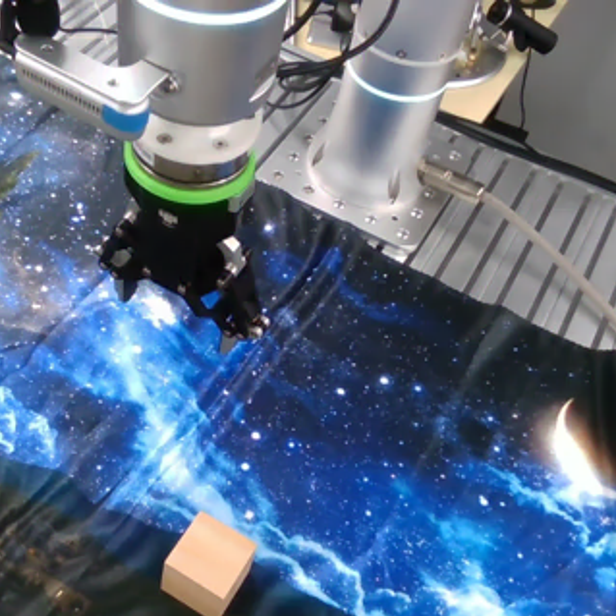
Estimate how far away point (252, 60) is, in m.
0.496
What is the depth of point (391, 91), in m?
1.014
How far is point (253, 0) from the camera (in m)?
0.463
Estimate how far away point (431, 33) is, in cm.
95.0
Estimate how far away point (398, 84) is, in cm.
100.2
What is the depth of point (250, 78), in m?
0.506
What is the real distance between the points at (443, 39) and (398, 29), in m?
0.051
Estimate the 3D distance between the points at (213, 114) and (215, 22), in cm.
5.6
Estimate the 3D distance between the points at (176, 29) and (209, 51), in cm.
2.2
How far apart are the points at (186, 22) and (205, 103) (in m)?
0.053
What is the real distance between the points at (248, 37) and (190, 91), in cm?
4.5
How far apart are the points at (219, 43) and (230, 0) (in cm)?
3.1
